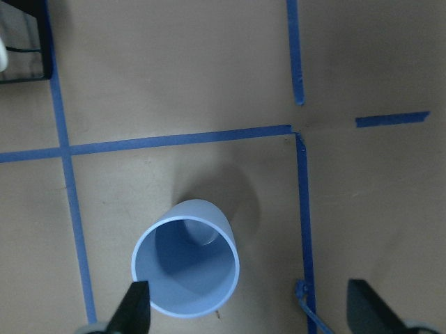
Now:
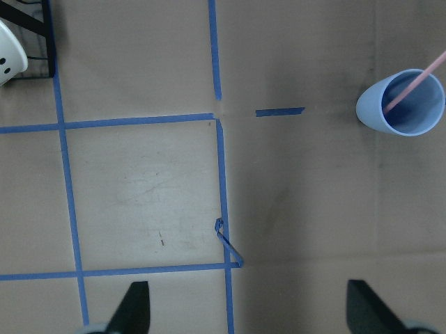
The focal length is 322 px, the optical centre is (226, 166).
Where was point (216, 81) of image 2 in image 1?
[296, 75]
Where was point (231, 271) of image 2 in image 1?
out of view
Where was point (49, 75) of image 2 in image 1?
[44, 76]
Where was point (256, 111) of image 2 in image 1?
[357, 120]
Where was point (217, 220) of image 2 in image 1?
[298, 282]
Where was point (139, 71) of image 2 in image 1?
[179, 65]
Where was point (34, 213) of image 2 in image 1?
[30, 278]
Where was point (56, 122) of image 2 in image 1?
[57, 145]
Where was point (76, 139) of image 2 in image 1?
[87, 170]
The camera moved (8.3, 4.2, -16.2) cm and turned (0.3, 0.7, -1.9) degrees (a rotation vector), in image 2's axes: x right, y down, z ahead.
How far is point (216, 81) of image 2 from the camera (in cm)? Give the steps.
Same point in image 1: (296, 75)
Lens distortion: small
Corrected for the turn = (296, 75) rotated by (-0.3, -0.7, 1.9) degrees = (295, 79)
Shift in x = 295 − 216 = 79 px
Pixels from centre = 295 − 226 = 69 px
Depth = (focal length × move right − pixels from centre × move ahead) ÷ shift = (322 × 8.3 − 69 × (-16.2)) ÷ 79 = (2672.6 − (-1117.8)) ÷ 79 = 3790.4 ÷ 79 = 48.0 cm
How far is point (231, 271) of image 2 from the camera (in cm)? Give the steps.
Same point in image 1: out of view, so can't triangulate
Estimated depth ≈ 52.0 cm
